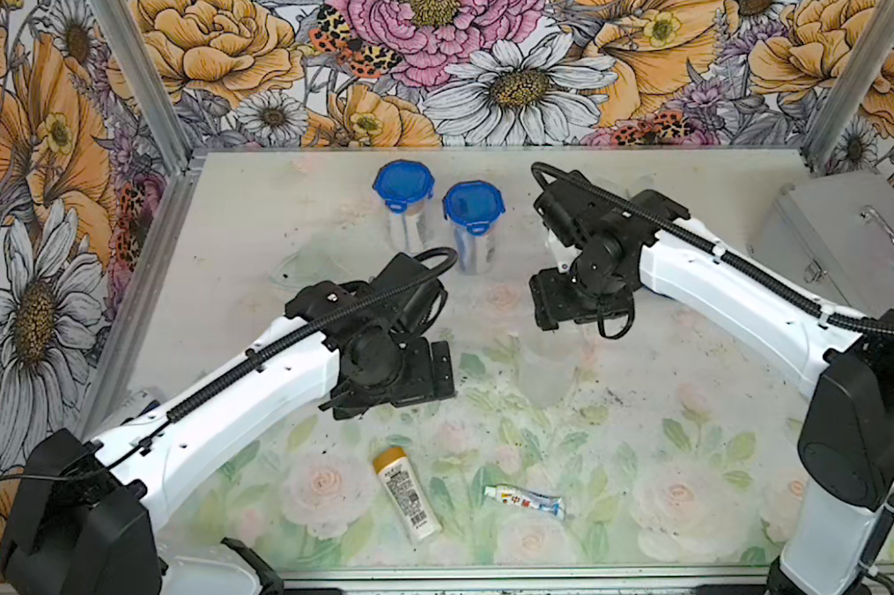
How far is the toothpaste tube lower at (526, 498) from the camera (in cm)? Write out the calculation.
Endpoints: (484, 487), (567, 508)
Physical size ~ 10.4 cm
Apparent size = sqrt((567 - 484)**2 + (508 - 487)**2) = 86 px
Focal length ~ 670 px
Depth = focal length * physical size / apparent size = 670 * 10.4 / 86 = 81.0 cm
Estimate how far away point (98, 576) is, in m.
0.401
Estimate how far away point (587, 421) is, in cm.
91.3
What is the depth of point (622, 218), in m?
0.620
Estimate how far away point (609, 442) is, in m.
0.898
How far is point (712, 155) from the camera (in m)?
1.279
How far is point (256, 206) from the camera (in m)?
1.158
